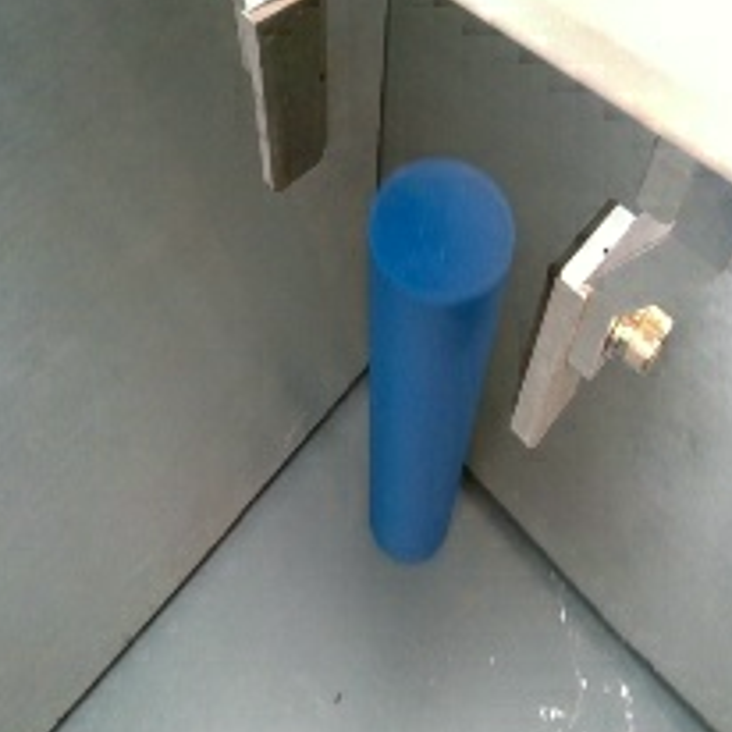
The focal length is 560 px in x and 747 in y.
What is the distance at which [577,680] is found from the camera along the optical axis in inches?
9.56

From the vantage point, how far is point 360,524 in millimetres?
275

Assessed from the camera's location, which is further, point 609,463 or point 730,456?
point 609,463

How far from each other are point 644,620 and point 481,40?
0.21 metres

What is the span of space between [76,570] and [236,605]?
70 millimetres

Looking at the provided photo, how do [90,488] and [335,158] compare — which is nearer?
[90,488]

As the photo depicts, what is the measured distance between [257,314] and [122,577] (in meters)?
0.11

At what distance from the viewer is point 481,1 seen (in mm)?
78

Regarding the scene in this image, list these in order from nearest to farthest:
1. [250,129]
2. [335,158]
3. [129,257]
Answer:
[129,257] < [250,129] < [335,158]

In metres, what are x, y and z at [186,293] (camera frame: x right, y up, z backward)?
(-0.080, 0.024, -0.248)

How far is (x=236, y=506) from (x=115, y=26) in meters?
0.17

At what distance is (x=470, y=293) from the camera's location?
143mm

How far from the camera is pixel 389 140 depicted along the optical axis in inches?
11.69

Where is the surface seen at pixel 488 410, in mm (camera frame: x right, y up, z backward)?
(59, -16, -270)

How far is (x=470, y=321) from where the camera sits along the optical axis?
149 millimetres

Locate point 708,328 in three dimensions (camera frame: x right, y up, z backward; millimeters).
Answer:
(139, 11, -224)

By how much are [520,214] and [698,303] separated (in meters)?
0.08

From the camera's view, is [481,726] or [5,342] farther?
[481,726]

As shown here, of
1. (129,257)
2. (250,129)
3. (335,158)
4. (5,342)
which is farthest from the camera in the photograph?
(335,158)

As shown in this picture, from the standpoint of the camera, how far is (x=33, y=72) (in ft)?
0.70

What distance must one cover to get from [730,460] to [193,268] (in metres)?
0.23

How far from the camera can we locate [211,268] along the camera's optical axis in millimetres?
254

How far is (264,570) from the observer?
0.871ft
